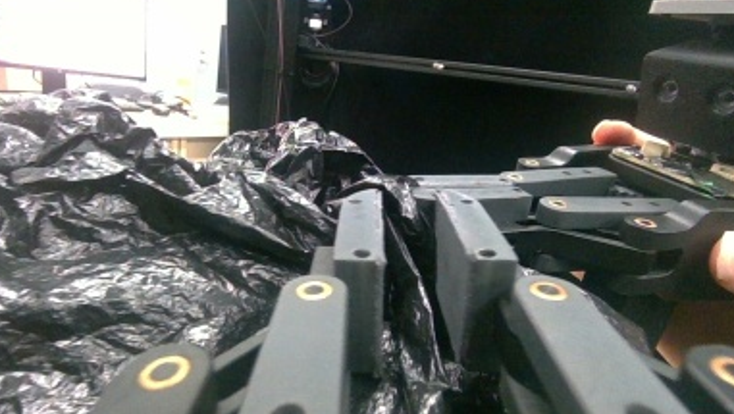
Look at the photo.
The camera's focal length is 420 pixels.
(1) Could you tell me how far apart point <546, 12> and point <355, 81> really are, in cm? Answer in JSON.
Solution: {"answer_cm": 65}
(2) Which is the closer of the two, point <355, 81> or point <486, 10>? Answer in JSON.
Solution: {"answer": "point <486, 10>"}
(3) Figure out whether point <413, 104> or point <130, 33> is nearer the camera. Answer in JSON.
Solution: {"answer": "point <413, 104>"}
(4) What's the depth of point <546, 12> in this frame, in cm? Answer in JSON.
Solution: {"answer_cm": 100}
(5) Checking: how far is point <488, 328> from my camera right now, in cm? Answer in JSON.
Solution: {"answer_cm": 8}
